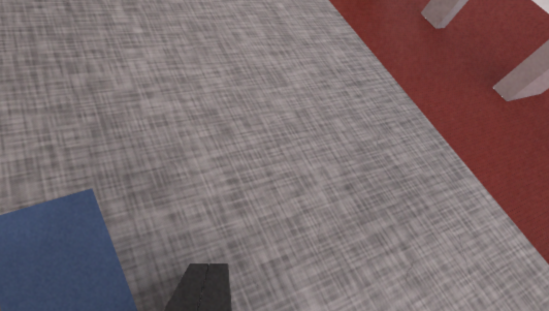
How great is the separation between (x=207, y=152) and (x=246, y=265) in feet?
0.20

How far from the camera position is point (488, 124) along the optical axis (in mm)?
2163

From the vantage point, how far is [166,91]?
0.18 m

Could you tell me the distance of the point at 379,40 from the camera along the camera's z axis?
231.1 centimetres

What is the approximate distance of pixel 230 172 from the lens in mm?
170

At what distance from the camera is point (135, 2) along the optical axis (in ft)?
0.72

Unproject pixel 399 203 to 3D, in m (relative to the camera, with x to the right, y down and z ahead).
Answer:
(0.069, 0.027, 0.199)

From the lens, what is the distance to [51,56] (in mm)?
171

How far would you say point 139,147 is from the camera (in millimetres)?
159

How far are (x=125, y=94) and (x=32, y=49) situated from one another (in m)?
0.06

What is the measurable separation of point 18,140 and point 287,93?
14.9 centimetres

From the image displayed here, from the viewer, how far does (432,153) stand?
0.24 metres

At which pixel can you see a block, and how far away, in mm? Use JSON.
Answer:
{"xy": [56, 278], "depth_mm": 90}

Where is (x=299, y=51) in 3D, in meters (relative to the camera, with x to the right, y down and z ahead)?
(0.016, -0.075, 0.252)
